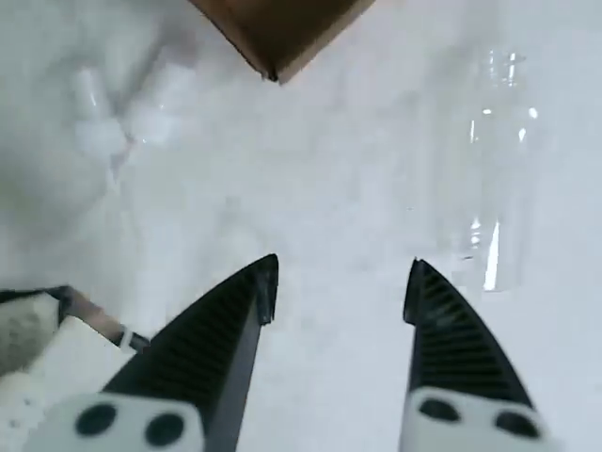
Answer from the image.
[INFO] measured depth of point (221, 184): 9.1 inches
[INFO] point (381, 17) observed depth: 8.2 inches
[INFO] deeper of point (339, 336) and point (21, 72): point (339, 336)
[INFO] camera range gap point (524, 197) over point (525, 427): 6.7 inches
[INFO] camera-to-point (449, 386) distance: 3.3 inches
